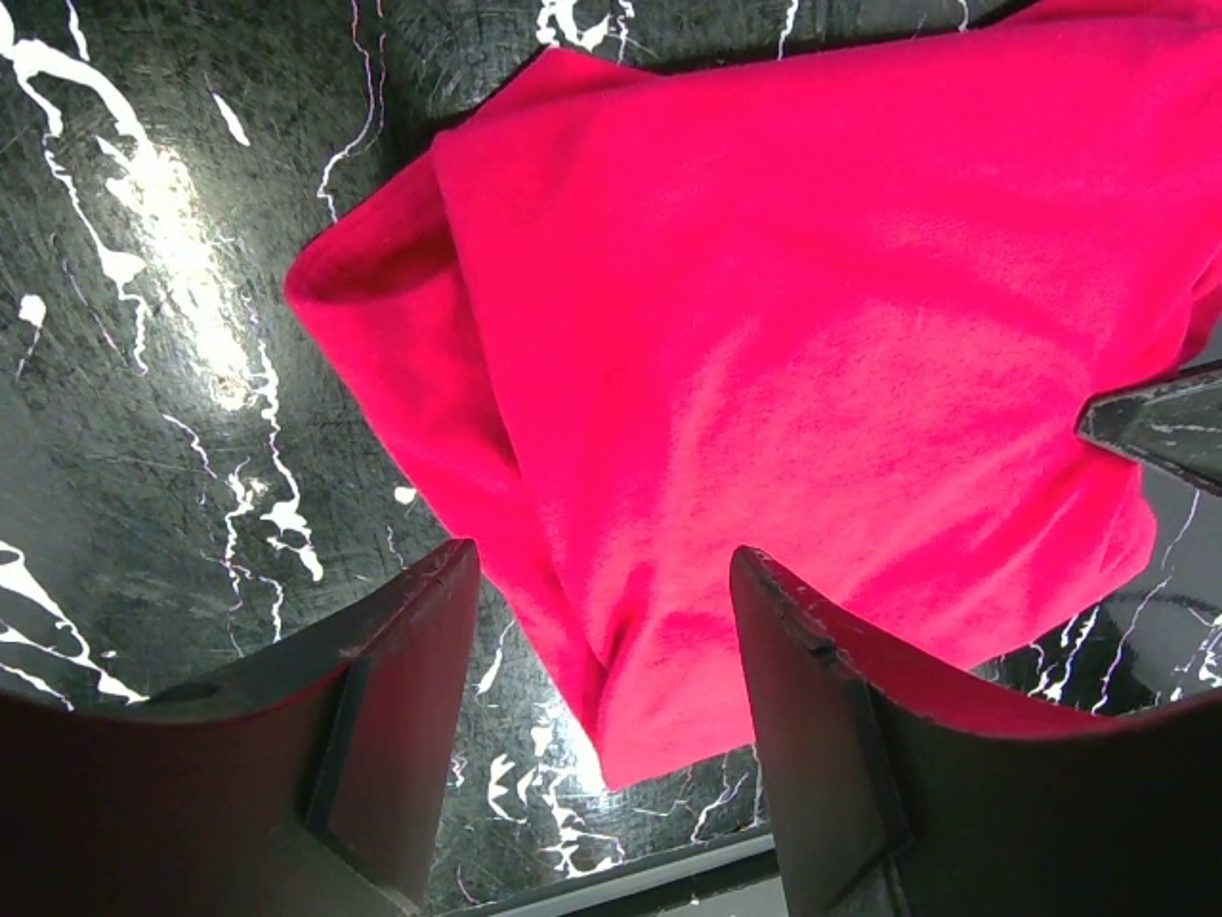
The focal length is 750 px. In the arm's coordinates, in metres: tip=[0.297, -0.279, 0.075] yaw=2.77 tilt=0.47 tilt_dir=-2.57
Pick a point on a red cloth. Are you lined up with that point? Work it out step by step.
Red cloth: at (804, 306)
Where the gripper would land: (556, 463)
Error right in the picture ≈ 0.063 m
Error up in the picture ≈ 0.036 m
Picture right, in the arm's axes = (cos(yaw), sin(yaw)) = (cos(2.77), sin(2.77)) = (-0.932, 0.363)
Picture up, in the arm's axes = (-sin(yaw), cos(yaw)) = (-0.363, -0.932)
Move = error right × picture right + error up × picture up = 0.063 × (-0.932, 0.363) + 0.036 × (-0.363, -0.932) = (-0.072, -0.011) m
Target = tip + move = (0.297, -0.279) + (-0.072, -0.011) = (0.225, -0.290) m
Length of the move = √((-0.072)² + (-0.011)²) = 0.073 m
Lined up (within 0.02 m)? 0.073 ≥ 0.02, so no
